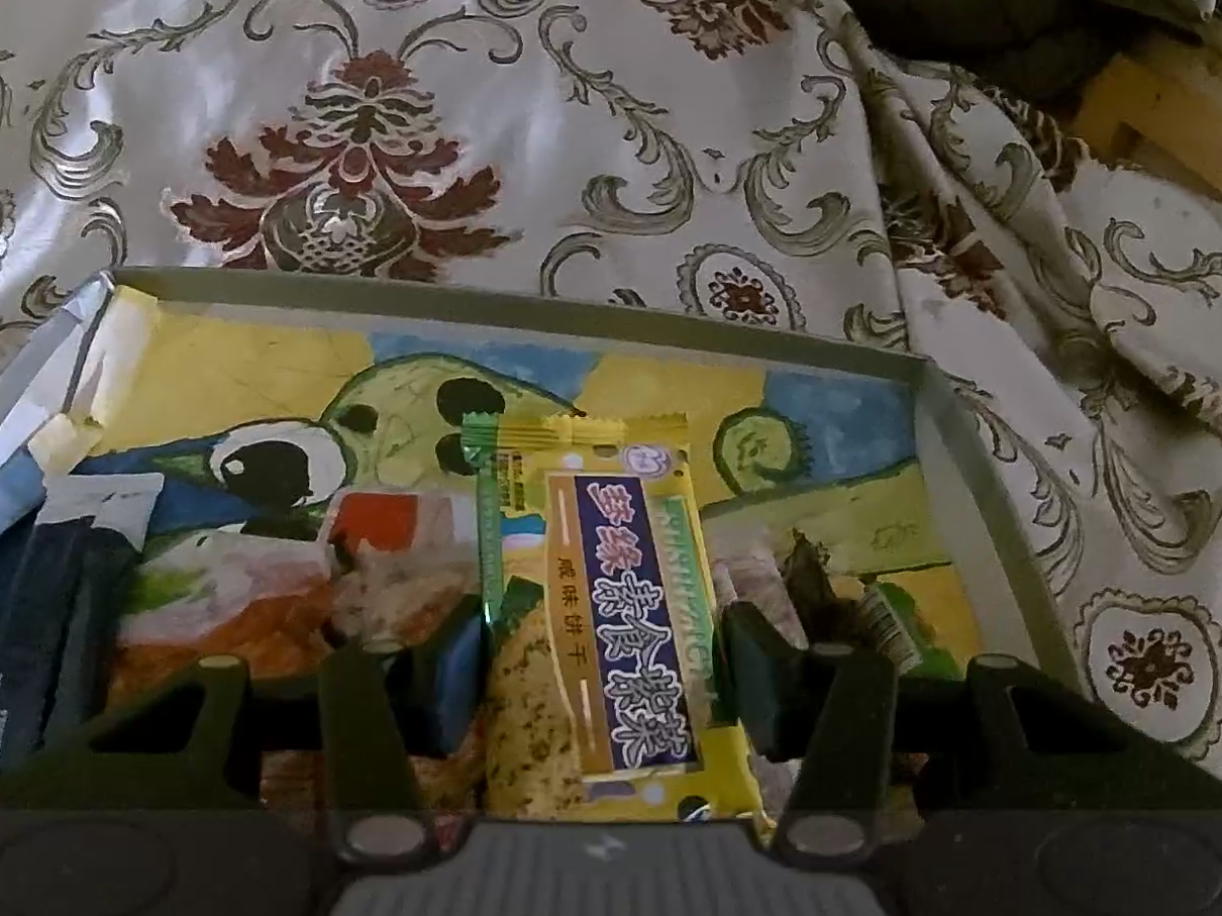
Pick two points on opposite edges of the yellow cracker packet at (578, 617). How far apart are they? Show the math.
Actual size ≈ 4.4 cm
Endpoints: (490, 623), (714, 609)
Size in pixels = sqrt((714 - 490)^2 + (623 - 609)^2) = 224 px
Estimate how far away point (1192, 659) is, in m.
0.195
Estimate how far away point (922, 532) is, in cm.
25.8
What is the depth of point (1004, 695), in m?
0.083
